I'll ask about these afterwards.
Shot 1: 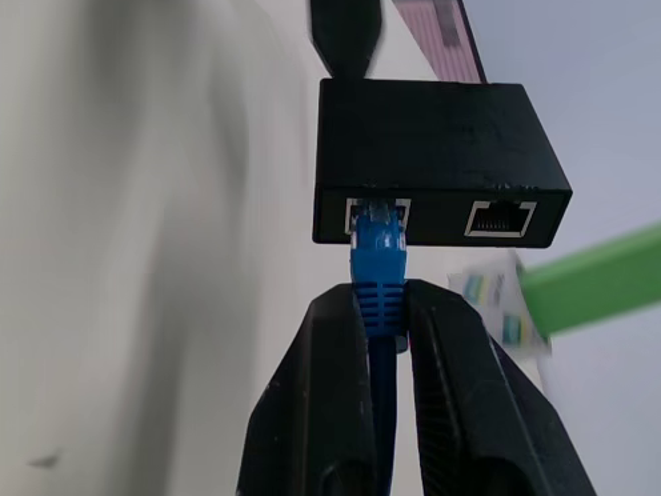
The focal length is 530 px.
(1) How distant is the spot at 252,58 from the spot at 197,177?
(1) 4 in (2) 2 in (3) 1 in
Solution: 1
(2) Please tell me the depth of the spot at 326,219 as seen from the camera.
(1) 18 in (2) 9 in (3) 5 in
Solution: 3
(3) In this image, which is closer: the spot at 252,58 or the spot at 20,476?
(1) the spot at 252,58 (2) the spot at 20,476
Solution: 2
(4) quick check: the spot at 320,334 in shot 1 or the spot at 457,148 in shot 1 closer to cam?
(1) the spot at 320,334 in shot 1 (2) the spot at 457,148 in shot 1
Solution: 1
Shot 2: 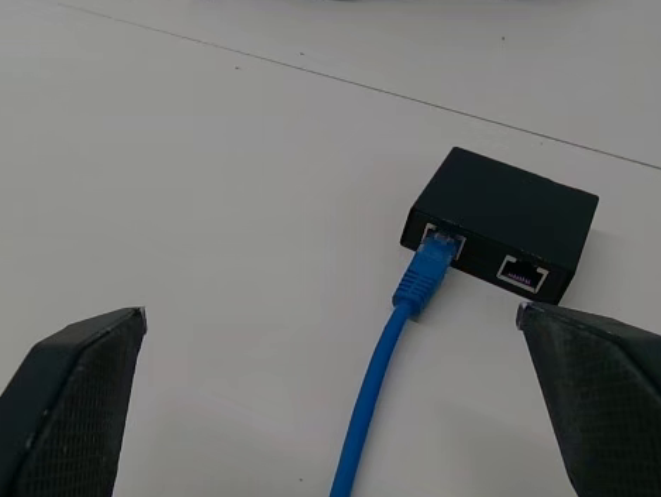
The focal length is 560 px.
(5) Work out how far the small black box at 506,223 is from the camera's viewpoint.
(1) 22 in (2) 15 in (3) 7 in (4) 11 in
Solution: 3
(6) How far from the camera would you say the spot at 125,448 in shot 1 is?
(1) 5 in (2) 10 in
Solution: 1
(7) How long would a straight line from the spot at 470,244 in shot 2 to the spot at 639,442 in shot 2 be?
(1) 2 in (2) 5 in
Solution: 2
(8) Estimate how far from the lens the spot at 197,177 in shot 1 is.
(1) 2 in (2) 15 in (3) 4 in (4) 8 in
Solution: 4
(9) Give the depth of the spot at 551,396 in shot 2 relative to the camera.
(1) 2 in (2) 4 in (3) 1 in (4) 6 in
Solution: 2
